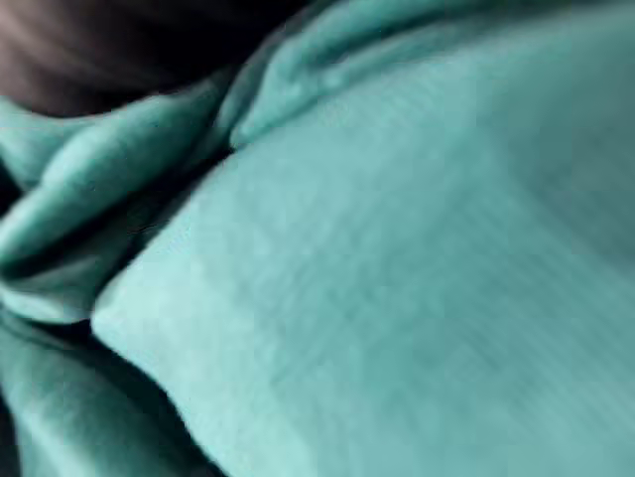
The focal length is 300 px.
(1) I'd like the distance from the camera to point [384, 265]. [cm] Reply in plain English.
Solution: The camera's distance to point [384, 265] comes out to 3.8cm.
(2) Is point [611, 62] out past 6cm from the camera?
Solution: No.
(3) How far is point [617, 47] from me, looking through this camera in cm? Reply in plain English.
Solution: The camera is separated from point [617, 47] by 2.8cm.
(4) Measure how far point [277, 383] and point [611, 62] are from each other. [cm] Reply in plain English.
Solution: A string stretched from point [277, 383] to point [611, 62] would measure 5.0cm.
